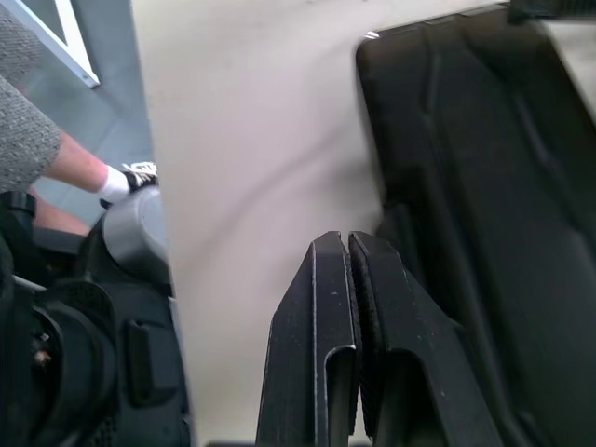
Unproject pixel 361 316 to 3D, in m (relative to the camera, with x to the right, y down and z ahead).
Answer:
(0.013, 0.017, 0.068)

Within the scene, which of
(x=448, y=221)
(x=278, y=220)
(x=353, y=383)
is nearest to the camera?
(x=353, y=383)

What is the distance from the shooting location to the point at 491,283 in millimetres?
119

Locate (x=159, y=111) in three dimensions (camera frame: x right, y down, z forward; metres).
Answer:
(-0.080, -0.067, 0.220)

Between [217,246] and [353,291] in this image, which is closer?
[353,291]

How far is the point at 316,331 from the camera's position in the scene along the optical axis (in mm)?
61

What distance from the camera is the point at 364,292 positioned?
7.0cm

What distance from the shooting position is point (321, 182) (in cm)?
18.1

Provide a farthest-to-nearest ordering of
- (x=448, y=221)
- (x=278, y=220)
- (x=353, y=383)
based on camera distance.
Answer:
1. (x=278, y=220)
2. (x=448, y=221)
3. (x=353, y=383)

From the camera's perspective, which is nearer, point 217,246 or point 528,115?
point 528,115

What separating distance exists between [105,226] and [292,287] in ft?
1.08

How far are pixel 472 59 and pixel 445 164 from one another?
5.1cm

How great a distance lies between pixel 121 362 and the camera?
22.3 cm

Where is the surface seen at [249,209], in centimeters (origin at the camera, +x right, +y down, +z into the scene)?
(-2.2, -0.7, 18.4)

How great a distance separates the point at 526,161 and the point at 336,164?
0.08 meters

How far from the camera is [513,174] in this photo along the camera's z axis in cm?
12.9

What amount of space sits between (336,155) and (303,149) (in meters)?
0.02

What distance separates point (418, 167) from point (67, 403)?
0.21 metres

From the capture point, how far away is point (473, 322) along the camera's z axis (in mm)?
115

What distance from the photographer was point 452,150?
0.14 meters

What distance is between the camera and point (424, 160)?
13.8 centimetres

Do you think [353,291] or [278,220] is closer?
[353,291]

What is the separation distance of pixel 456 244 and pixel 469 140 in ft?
0.14
